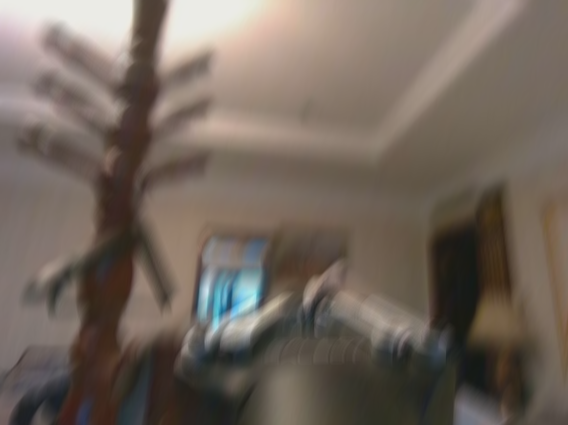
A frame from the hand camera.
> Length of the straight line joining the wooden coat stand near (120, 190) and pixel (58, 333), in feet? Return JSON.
{"answer_ft": 11.1}
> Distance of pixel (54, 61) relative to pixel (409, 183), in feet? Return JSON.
{"answer_ft": 10.1}
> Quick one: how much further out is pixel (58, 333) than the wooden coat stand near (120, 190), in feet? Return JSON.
{"answer_ft": 8.6}
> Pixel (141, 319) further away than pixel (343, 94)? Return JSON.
{"answer": true}
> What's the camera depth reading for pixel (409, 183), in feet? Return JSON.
{"answer_ft": 11.4}
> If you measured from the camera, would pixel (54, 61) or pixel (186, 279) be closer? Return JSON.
{"answer": "pixel (54, 61)"}
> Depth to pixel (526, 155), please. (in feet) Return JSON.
{"answer_ft": 8.9}
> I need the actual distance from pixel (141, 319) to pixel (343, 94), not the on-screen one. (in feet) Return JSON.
{"answer_ft": 8.9}
